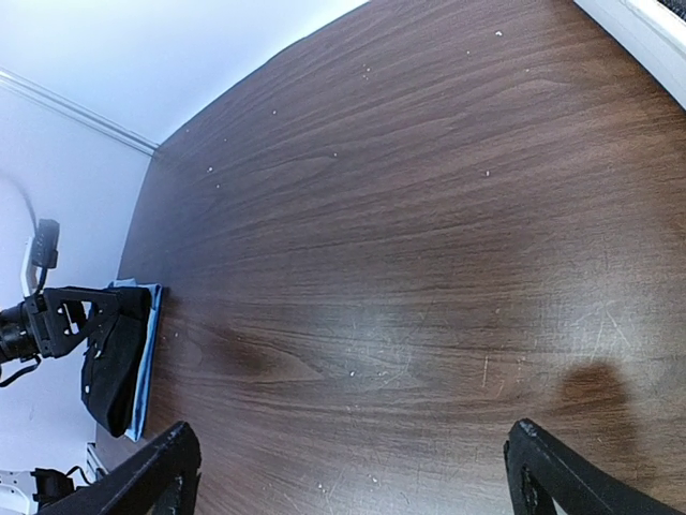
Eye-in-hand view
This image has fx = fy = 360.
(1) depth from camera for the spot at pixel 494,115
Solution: About 23.0 cm
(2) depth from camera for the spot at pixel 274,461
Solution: About 26.0 cm
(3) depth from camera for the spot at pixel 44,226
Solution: About 29.8 cm
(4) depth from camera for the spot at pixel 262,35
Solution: About 48.5 cm
